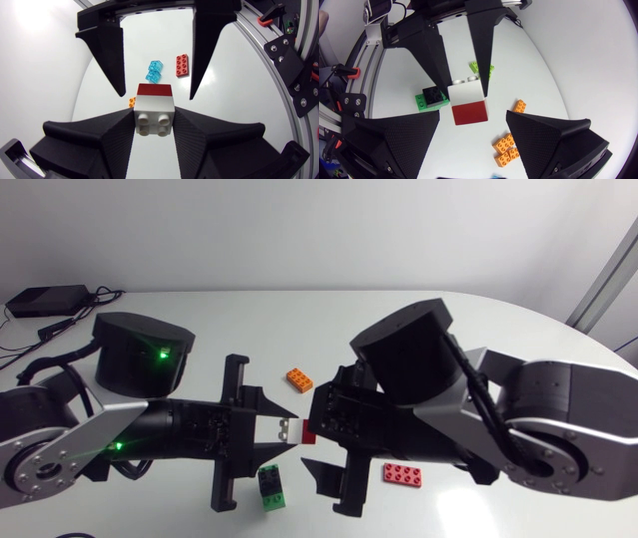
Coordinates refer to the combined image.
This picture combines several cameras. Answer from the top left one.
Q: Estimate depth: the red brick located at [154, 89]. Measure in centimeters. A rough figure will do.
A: around 12cm
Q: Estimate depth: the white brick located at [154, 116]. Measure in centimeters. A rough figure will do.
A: around 10cm
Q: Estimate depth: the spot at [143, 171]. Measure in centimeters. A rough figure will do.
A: around 26cm
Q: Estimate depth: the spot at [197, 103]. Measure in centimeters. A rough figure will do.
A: around 27cm
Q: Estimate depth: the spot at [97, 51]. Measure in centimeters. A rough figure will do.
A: around 10cm
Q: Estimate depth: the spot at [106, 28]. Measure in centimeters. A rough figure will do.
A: around 10cm
